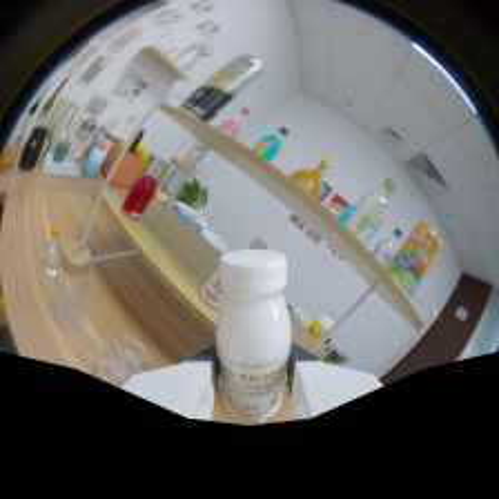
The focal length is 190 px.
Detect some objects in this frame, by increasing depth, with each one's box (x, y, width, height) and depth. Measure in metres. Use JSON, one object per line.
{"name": "clear bottle with green cap", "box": [345, 178, 52, 69], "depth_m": 0.180}
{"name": "clear glass bowl", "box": [94, 336, 57, 52], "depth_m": 0.185}
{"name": "red bottle", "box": [120, 163, 43, 58], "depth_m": 0.236}
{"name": "golden yellow bottle", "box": [290, 160, 40, 40], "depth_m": 0.291}
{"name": "teal bottle", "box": [254, 127, 36, 33], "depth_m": 0.297}
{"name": "pink bottle", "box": [216, 109, 34, 29], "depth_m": 0.308}
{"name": "green potted plant", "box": [178, 176, 31, 33], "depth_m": 1.403}

